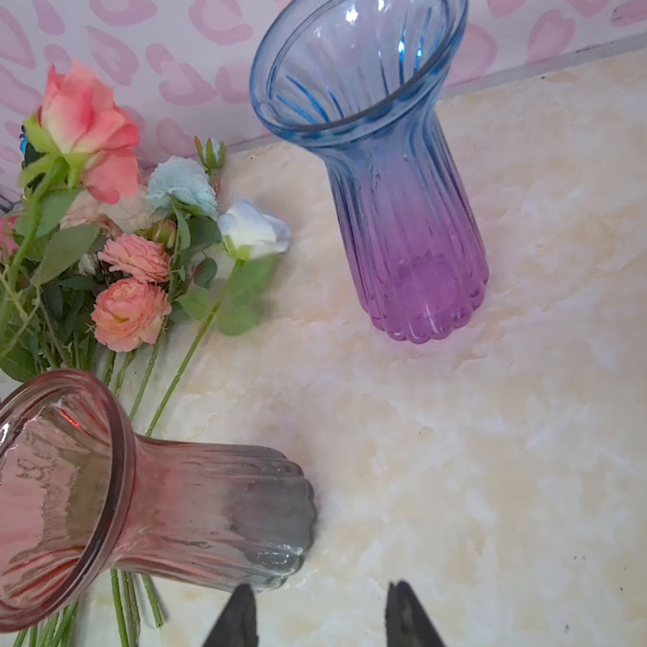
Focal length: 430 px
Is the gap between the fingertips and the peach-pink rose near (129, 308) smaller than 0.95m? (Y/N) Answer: Y
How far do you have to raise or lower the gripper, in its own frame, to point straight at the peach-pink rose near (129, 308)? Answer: 0.054m down
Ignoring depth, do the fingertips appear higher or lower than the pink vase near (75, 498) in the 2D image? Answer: lower
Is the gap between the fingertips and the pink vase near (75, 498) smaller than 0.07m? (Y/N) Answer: N
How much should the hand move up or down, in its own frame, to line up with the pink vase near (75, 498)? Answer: 0.071m down
